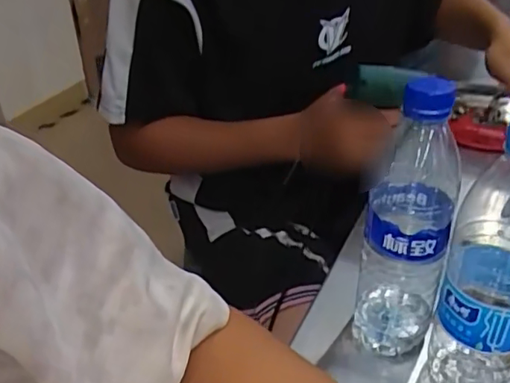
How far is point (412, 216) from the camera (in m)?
0.392
